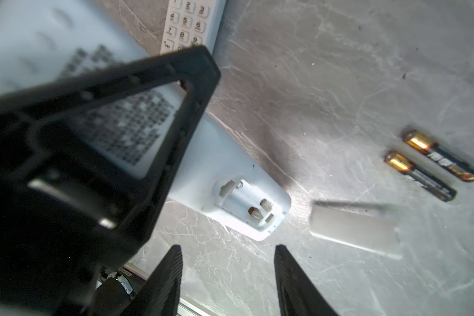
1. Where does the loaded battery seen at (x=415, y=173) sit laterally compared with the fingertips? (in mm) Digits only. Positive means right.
130
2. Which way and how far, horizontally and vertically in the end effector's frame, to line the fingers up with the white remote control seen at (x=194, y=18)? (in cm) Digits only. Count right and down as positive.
-3, -12
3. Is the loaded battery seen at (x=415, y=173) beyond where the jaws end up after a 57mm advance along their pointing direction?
no
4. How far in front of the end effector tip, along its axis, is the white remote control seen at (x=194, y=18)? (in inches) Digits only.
5
